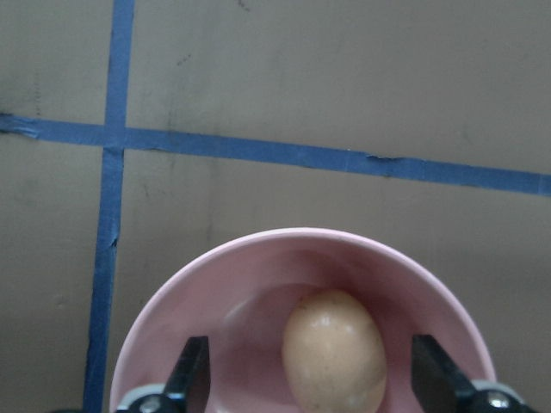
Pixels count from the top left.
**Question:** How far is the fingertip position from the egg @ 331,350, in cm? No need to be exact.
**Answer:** 1

